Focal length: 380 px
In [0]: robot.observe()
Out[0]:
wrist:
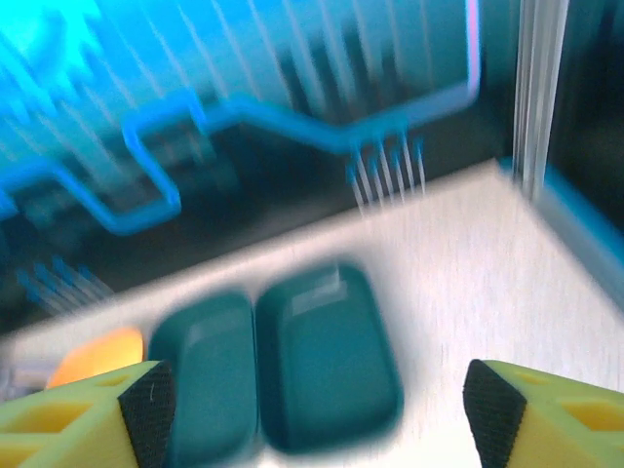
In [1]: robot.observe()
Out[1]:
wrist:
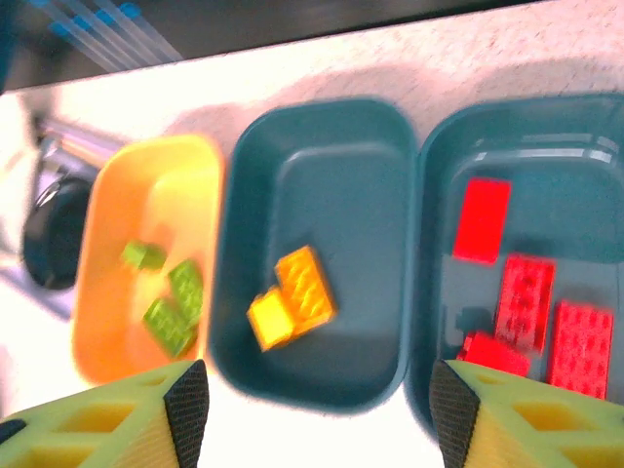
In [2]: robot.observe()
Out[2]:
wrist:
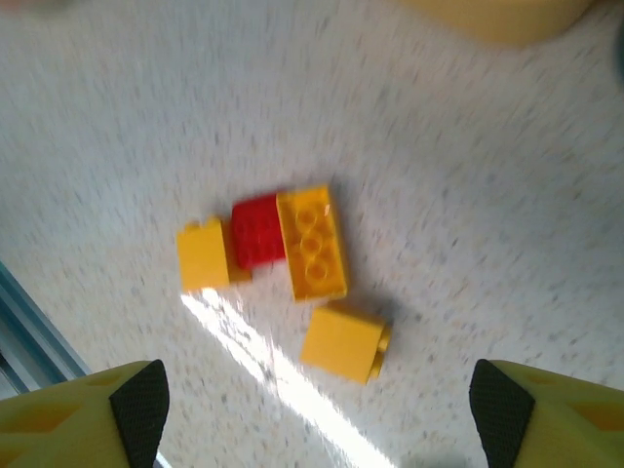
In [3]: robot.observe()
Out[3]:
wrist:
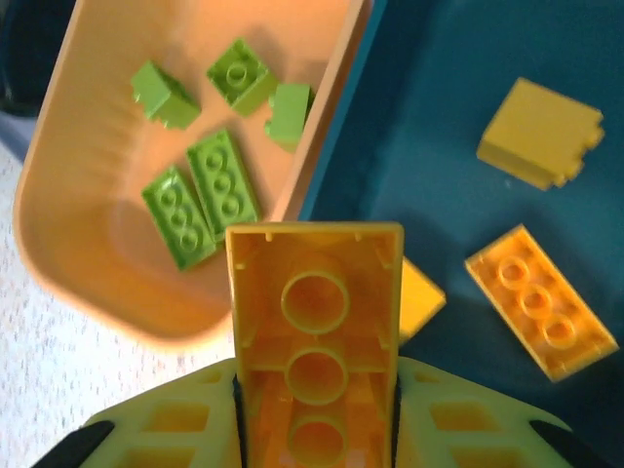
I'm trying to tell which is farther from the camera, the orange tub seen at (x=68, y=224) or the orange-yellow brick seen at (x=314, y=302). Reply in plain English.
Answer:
From the camera's viewpoint, the farther of the orange tub seen at (x=68, y=224) and the orange-yellow brick seen at (x=314, y=302) is the orange tub.
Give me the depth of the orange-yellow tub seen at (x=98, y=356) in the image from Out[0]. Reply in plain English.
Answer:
The camera depth at the orange-yellow tub seen at (x=98, y=356) in the image from Out[0] is 58.2 cm.
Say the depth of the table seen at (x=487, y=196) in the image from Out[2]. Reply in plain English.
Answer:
The z-distance from the camera to the table seen at (x=487, y=196) in the image from Out[2] is 21.7 cm.
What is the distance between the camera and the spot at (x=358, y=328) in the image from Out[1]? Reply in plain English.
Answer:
The spot at (x=358, y=328) in the image from Out[1] lies at roughly 33.1 cm from the camera.
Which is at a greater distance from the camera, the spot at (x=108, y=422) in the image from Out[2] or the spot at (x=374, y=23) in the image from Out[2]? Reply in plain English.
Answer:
Of the spot at (x=108, y=422) in the image from Out[2] and the spot at (x=374, y=23) in the image from Out[2], the camera is farther from the spot at (x=374, y=23) in the image from Out[2].
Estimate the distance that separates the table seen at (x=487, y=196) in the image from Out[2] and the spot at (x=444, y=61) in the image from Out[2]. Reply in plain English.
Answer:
A straight line from the table seen at (x=487, y=196) in the image from Out[2] to the spot at (x=444, y=61) in the image from Out[2] would be 8.5 cm long.
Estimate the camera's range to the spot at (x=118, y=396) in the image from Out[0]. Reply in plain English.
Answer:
In camera coordinates, the spot at (x=118, y=396) in the image from Out[0] has a depth of 7.1 cm.
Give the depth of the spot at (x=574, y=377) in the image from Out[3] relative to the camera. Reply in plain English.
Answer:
The spot at (x=574, y=377) in the image from Out[3] sits 18.4 cm from the camera.
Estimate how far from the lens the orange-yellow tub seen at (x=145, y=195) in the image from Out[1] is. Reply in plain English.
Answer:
The orange-yellow tub seen at (x=145, y=195) in the image from Out[1] has a depth from the camera of 44.3 cm.
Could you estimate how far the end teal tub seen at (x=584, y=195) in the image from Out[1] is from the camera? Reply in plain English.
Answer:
The end teal tub seen at (x=584, y=195) in the image from Out[1] appears at a camera distance of 28.8 cm.
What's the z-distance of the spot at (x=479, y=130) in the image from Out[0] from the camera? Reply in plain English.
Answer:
The depth of the spot at (x=479, y=130) in the image from Out[0] is 58.6 cm.
